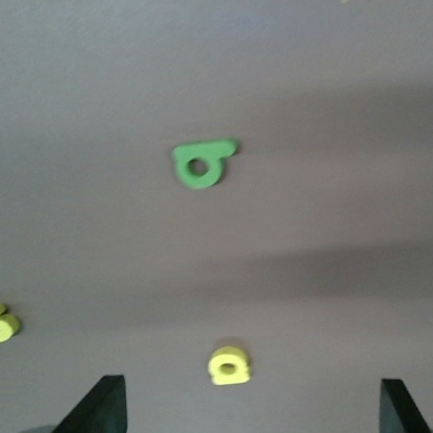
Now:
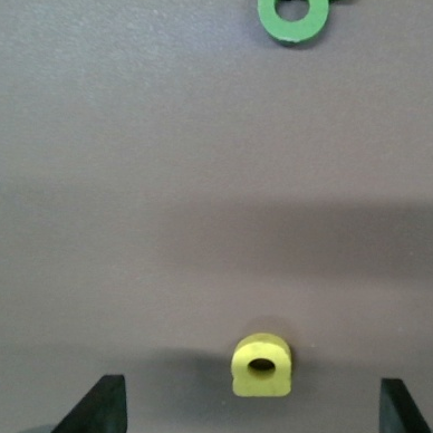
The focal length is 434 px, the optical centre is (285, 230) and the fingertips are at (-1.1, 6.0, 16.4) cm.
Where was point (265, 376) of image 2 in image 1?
[231, 372]
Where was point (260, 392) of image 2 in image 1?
[229, 381]
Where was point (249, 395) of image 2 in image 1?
[222, 384]
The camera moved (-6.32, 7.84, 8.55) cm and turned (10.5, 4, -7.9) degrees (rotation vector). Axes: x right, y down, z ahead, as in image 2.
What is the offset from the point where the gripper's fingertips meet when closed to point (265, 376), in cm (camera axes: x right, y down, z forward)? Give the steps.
In image 1: (231, 372)
Lens distortion: small
Corrected for the turn = (231, 372) rotated by (-10.5, -4, 7.9) degrees = (167, 457)
Parallax in x = 167 - 265 = -98 px
Pixels from centre = 167 - 285 = -118 px
Depth = (focal length * move right - pixels from centre * move ahead) / parallax = (434 * (-6.32) - (-118) * 8.55) / (-98) = (-2742.88 - (-1008.9)) / (-98) = -1733.98 / (-98) = 17.7 cm
Right of the camera = (x - centre x) * depth / focal length = (265 - 285) * 17.7 / 434 = -0.8 cm
Down from the camera = (y - centre y) * depth / focal length = (376 - 230) * 17.7 / 434 = 6.0 cm
From the fingertips = (right, down, depth) - fingertips = (-0.8, 6.0, 17.7) - (-1.1, 6.0, 16.4) = (0.3, 0.0, 1.3) cm
If I closed now, would that point be between the fingertips? maybe
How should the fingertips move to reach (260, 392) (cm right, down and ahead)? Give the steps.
In image 1: (229, 381)
Lens distortion: small
Corrected for the turn = (229, 381) rotated by (-10.5, -4, 7.9) degrees = (163, 467)
Parallax in x = 163 - 260 = -97 px
Pixels from centre = 163 - 285 = -122 px
Depth = (focal length * move right - pixels from centre * move ahead) / parallax = (434 * (-6.32) - (-122) * 8.55) / (-97) = (-2742.88 - (-1043.1)) / (-97) = -1699.78 / (-97) = 17.5 cm
Right of the camera = (x - centre x) * depth / focal length = (260 - 285) * 17.5 / 434 = -1.0 cm
Down from the camera = (y - centre y) * depth / focal length = (392 - 230) * 17.5 / 434 = 6.5 cm
From the fingertips = (right, down, depth) - fingertips = (-1.0, 6.5, 17.5) - (-1.1, 6.0, 16.4) = (0.1, 0.5, 1.1) cm
If I closed now, would that point be between the fingertips? maybe
